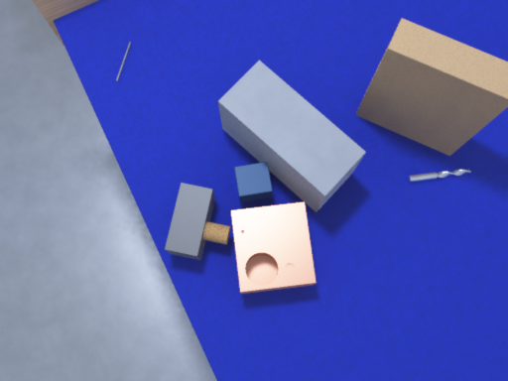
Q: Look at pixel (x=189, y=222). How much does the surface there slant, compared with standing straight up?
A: 90°
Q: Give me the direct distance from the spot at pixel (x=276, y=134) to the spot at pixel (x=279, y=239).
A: 159 mm
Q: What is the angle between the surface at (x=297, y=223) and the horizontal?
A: 0°
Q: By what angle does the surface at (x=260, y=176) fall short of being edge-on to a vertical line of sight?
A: 90°
